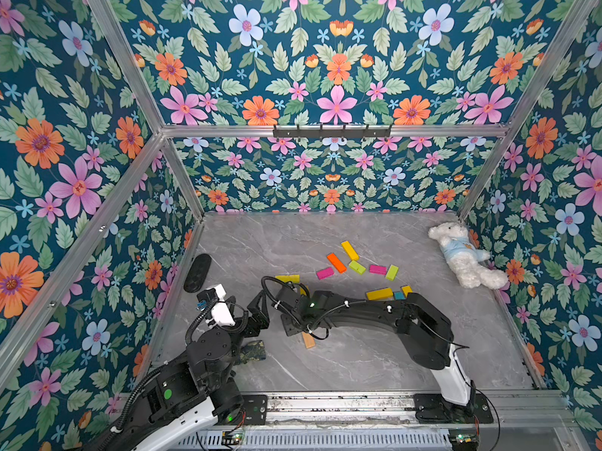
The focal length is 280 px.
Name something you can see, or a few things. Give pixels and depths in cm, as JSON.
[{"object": "metal base rail", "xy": [522, 409], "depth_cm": 76.4}, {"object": "floral patterned pouch", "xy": [257, 350], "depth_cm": 83.4}, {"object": "black hook rail", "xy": [344, 132], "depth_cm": 93.5}, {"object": "left aluminium frame bar", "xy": [10, 352], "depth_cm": 47.7}, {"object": "horizontal aluminium frame bar", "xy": [165, 130], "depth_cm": 94.7}, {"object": "yellow block at back", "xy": [348, 248], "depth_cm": 109.5}]
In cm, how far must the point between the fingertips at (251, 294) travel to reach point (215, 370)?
21.1
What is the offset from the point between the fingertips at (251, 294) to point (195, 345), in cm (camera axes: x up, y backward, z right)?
-4.5, 20.6, -4.5
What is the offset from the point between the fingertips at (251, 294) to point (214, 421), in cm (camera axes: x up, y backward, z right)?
-27.8, 5.2, -7.0
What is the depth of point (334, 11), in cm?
70.5
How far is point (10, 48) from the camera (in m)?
0.515
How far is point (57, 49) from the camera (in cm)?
60.5
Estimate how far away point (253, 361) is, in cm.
83.0
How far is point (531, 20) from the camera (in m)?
0.724
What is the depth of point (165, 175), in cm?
102.0
